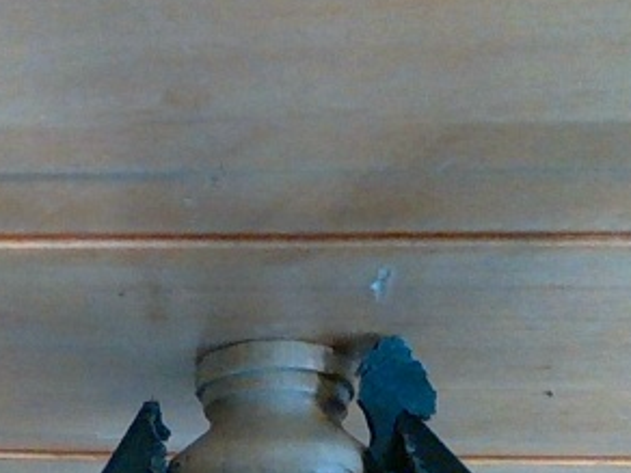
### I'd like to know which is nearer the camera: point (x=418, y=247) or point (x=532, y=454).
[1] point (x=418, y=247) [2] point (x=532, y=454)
1

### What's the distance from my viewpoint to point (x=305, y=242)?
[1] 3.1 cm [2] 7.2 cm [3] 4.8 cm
2

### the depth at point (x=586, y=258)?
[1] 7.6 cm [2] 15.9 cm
1

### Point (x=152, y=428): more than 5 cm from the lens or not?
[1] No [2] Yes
2

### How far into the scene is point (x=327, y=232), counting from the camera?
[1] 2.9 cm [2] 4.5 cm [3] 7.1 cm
3

